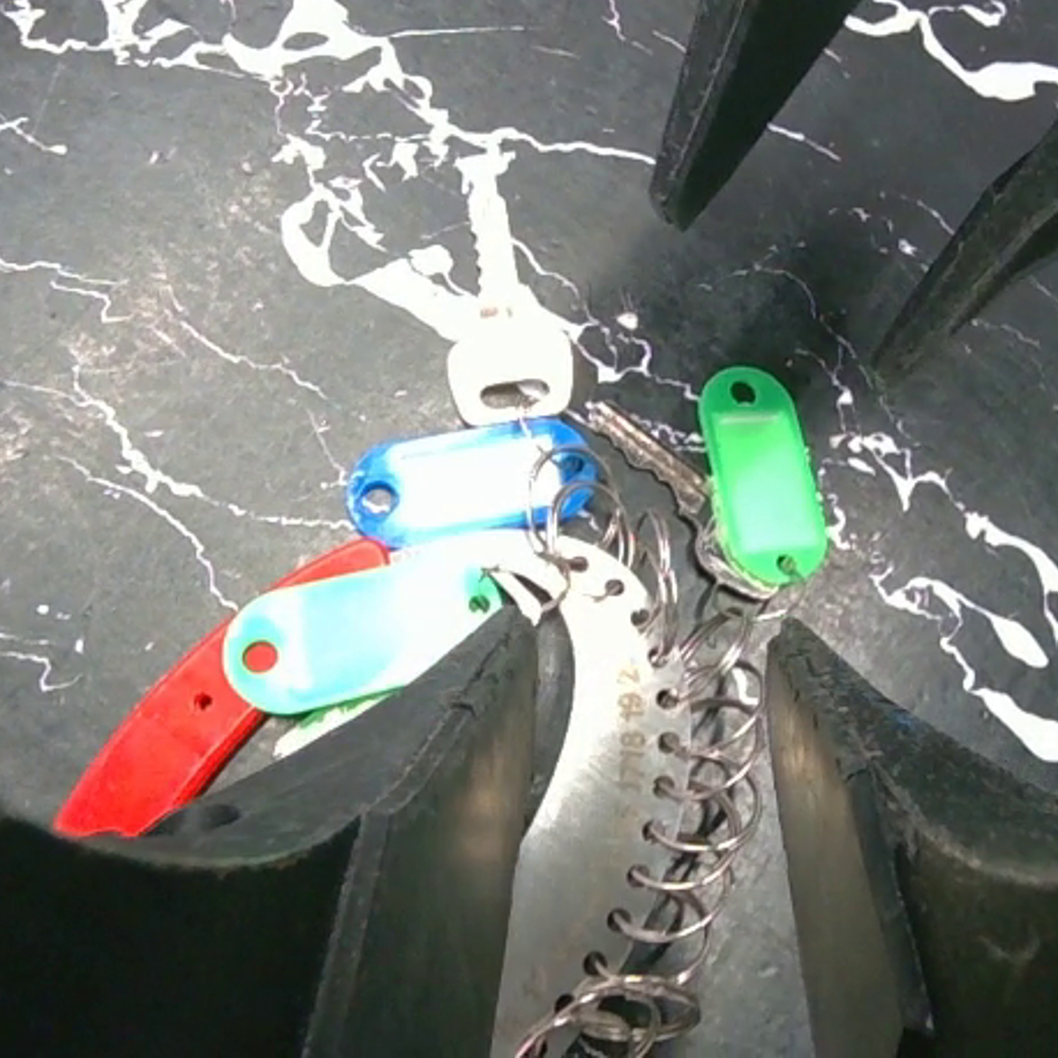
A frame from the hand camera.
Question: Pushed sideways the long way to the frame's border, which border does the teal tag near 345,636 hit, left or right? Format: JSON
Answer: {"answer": "right"}

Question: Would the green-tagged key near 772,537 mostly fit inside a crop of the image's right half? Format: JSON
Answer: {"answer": "yes"}

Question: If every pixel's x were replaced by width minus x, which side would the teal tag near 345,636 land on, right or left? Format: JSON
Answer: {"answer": "right"}

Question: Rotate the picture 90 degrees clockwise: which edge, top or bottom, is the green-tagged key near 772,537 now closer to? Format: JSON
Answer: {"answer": "bottom"}

